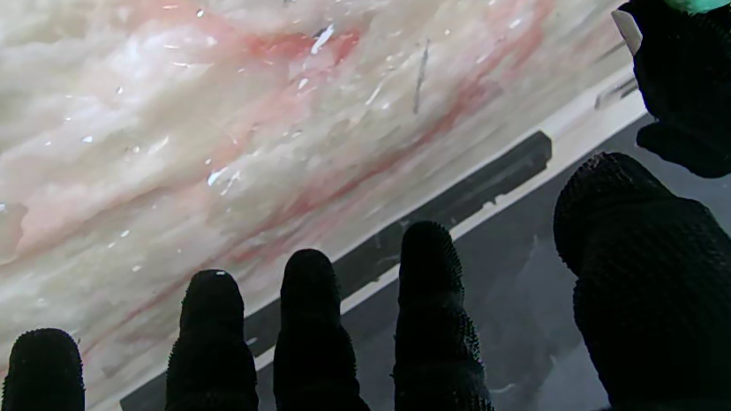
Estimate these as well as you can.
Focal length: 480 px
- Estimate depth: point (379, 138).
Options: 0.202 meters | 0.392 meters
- 0.392 meters
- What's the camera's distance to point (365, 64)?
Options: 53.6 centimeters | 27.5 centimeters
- 27.5 centimeters
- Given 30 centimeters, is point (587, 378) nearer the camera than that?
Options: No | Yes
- No
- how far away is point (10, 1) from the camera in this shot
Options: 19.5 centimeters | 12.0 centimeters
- 12.0 centimeters
